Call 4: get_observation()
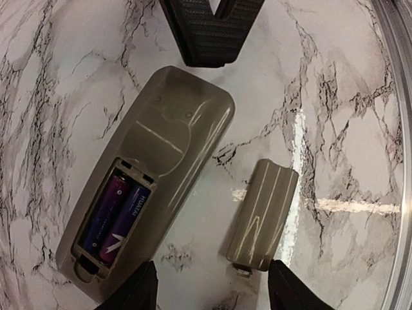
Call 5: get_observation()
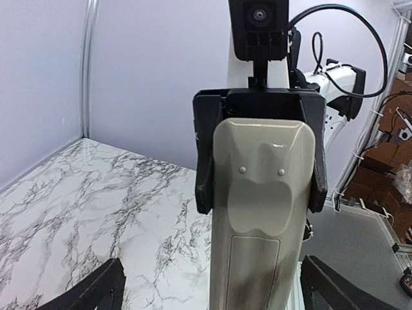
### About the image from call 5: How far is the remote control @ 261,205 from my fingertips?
Around 4.0 cm

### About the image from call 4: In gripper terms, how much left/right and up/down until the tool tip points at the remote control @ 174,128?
Left: 1.7 cm, then up: 6.0 cm

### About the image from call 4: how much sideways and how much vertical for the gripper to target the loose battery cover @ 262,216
Right: 2.5 cm, then up: 1.8 cm

